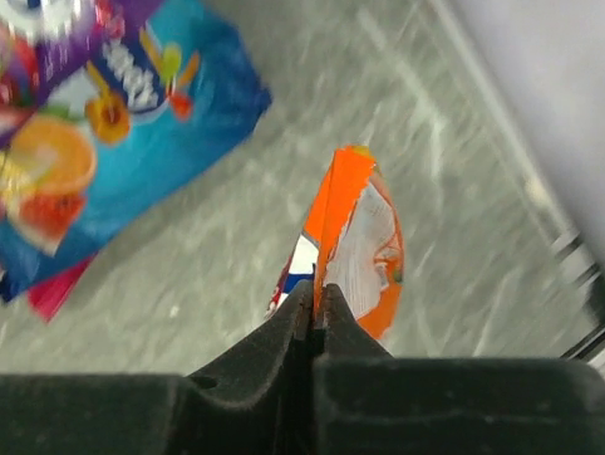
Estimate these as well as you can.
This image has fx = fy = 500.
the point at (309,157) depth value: 13.4 in
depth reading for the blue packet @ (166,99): 11.2 in
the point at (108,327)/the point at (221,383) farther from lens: the point at (108,327)
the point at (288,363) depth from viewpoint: 3.3 in
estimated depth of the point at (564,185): 15.4 in
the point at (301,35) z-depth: 13.2 in
